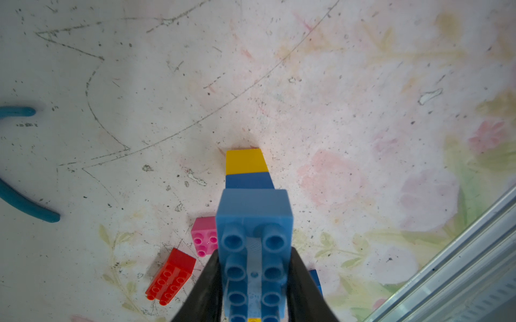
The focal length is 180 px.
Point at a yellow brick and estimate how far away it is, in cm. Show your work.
Location: (244, 161)
Endpoints: (226, 162), (264, 159)
Apparent size = √((264 - 226)² + (162 - 159)²) = 38 px
Real size ≈ 3.1 cm
Distance from the camera = focal length × real size / apparent size = 180 × 3.1 / 38 = 14.7 cm
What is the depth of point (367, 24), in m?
0.132
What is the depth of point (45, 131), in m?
0.167
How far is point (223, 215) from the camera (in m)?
0.074
